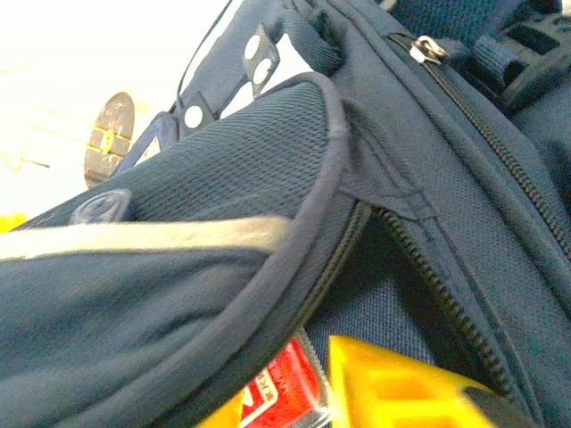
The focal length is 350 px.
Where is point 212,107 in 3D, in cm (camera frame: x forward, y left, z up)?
(22.8, 4.7, 7.1)

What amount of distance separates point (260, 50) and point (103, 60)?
1.406 ft

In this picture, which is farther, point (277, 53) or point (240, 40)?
point (240, 40)

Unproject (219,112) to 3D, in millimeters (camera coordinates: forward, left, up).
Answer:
(220, 41, 65)

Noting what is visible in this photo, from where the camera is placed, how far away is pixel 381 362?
0.241 feet

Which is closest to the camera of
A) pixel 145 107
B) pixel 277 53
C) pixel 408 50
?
pixel 408 50

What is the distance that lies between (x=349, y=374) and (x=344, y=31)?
13.1cm

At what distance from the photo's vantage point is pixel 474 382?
67 millimetres

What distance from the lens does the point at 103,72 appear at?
1.743 feet

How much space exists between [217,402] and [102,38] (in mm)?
549

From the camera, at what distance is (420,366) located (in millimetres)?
72

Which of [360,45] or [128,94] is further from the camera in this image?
[128,94]

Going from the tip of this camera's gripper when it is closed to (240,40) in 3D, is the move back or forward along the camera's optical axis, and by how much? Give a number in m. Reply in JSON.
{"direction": "forward", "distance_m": 0.132}

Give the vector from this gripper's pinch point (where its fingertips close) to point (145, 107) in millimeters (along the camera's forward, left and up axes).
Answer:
(381, 190, 185)

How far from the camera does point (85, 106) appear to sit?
59.5cm

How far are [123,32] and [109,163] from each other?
0.18m

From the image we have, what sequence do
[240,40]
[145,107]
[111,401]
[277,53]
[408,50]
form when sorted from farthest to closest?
[145,107] > [240,40] > [277,53] > [408,50] > [111,401]

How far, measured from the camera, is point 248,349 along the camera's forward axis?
0.07 metres

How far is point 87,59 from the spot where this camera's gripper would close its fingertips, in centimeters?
56.7

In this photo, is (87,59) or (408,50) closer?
(408,50)

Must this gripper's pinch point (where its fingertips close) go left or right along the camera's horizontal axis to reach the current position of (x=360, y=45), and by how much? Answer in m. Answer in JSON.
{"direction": "right", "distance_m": 0.029}

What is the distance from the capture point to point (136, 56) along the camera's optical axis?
1.667ft

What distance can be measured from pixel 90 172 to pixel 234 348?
54.3cm

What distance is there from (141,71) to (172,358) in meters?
0.55

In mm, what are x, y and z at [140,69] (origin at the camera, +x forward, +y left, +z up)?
(520, 216, 219)

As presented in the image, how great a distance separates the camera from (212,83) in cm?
23.7

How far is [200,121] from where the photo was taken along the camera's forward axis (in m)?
0.22
